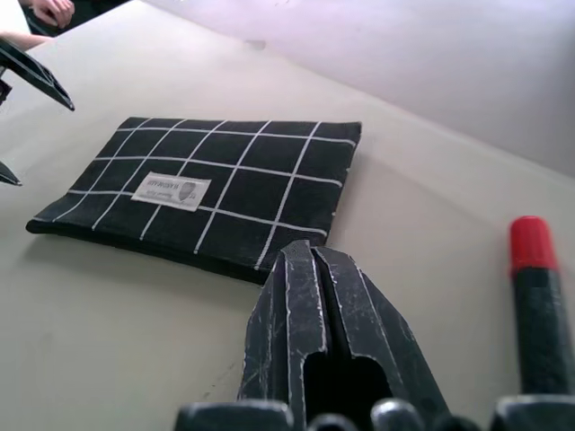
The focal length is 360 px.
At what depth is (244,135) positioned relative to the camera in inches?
9.88

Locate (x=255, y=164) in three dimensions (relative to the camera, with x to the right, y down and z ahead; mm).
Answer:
(-17, -33, 226)

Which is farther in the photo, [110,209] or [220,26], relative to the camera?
[220,26]

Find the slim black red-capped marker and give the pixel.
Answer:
[539,286]

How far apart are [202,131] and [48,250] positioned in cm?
14.0

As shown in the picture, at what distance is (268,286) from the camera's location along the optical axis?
0.234ft

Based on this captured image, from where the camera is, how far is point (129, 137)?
29.1 centimetres

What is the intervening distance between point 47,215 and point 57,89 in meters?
0.097

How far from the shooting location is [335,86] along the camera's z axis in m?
0.304

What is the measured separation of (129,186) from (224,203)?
0.082m

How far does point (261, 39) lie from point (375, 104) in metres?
0.193

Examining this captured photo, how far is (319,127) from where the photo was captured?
0.245 m

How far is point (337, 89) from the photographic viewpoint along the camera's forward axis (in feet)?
0.985

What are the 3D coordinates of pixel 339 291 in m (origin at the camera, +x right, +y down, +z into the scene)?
(0.011, 0.014, 0.067)

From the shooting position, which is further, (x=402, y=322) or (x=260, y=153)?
(x=260, y=153)

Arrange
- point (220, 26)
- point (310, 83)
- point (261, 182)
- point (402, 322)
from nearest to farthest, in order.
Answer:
point (402, 322)
point (261, 182)
point (310, 83)
point (220, 26)

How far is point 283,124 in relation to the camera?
0.837 feet

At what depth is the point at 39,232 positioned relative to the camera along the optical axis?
0.251 m
